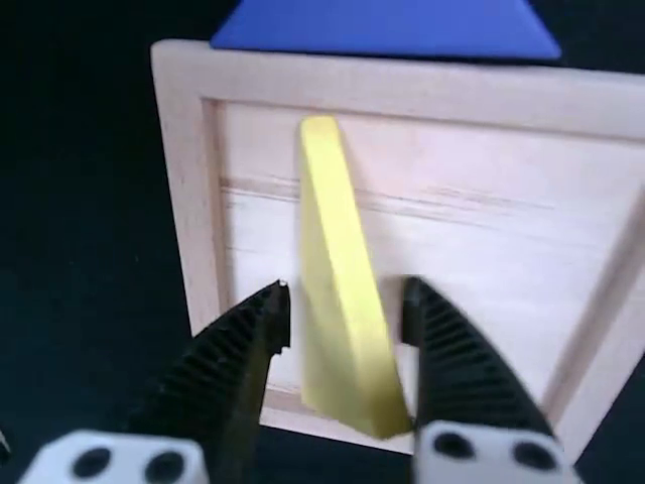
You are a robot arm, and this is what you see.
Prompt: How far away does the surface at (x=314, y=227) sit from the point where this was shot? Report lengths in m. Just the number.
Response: 0.114

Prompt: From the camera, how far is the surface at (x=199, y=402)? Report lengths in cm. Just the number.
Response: 8.8

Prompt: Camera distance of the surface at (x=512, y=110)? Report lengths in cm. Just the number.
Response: 10.0

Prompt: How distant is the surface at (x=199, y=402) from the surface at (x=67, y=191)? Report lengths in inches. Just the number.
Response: 3.4

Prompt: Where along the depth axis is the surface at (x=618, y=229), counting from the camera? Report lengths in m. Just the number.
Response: 0.115

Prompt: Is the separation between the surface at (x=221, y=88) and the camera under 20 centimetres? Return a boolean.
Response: true

